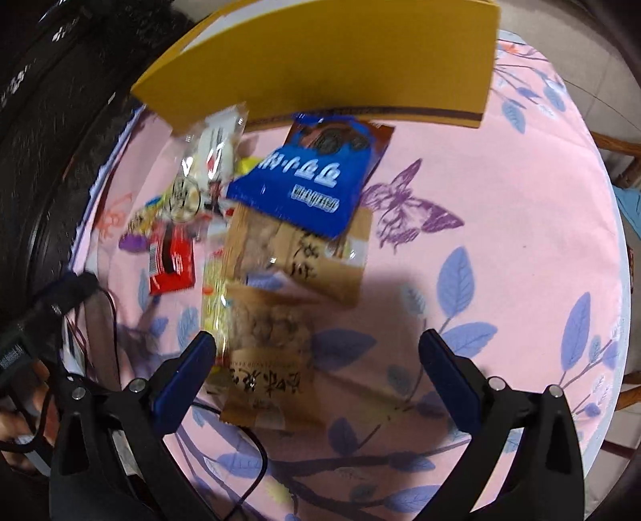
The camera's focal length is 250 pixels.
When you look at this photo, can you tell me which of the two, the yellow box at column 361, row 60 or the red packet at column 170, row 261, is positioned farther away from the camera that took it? red packet
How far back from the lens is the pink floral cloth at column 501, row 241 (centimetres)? 13.3
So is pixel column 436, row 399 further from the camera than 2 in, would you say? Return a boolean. True
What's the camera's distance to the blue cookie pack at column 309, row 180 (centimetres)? 14.5
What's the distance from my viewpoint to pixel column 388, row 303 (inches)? 5.8
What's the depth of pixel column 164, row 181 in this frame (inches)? 10.2
